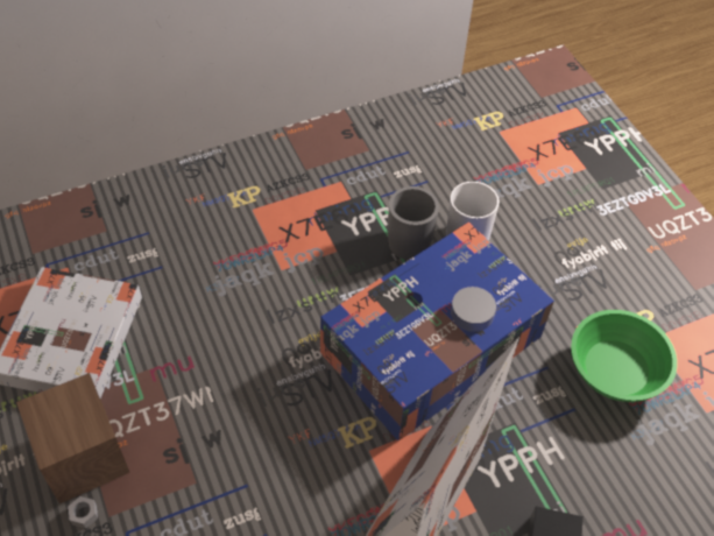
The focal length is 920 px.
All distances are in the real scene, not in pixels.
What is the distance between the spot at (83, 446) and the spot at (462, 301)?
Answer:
~31.3 cm.
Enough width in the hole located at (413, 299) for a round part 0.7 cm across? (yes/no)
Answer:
Yes.
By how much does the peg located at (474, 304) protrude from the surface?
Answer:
~1.3 cm.
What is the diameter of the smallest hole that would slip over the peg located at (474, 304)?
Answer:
~3.5 cm.
